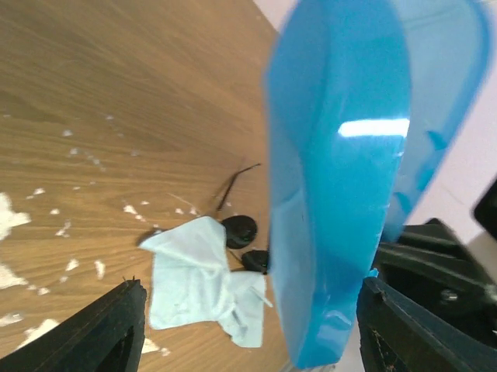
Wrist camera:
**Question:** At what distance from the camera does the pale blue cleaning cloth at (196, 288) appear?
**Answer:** About 34.3 cm.

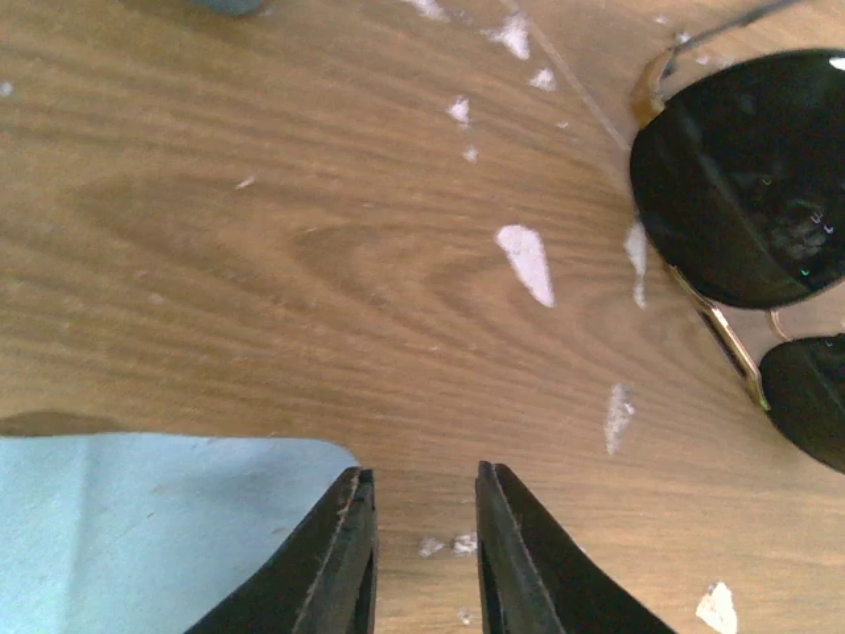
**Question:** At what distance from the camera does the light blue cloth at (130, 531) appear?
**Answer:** About 9.1 cm.

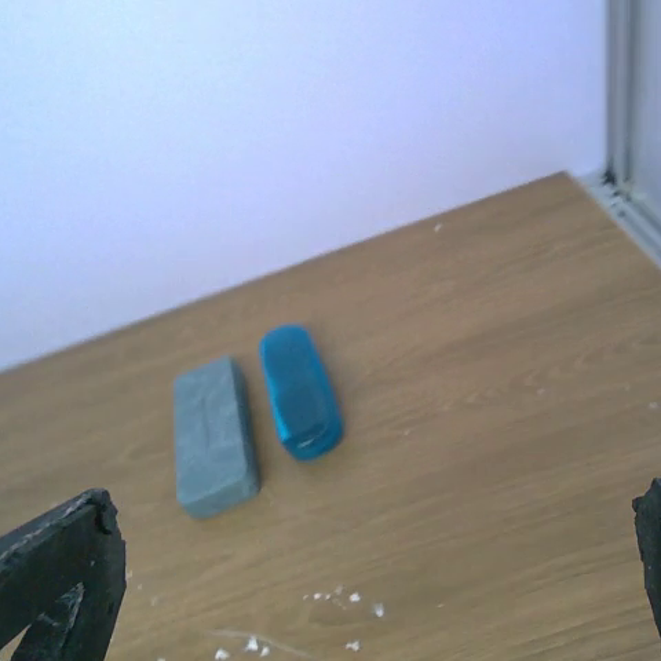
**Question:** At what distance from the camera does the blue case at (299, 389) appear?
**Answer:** About 49.0 cm.

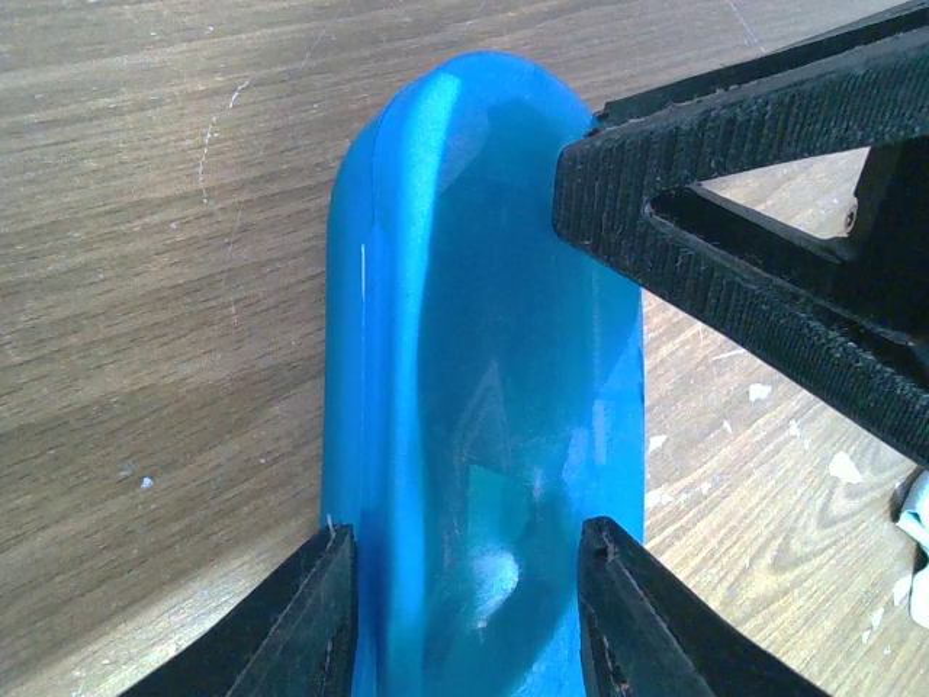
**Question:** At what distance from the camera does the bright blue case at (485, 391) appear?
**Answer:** About 9.6 cm.

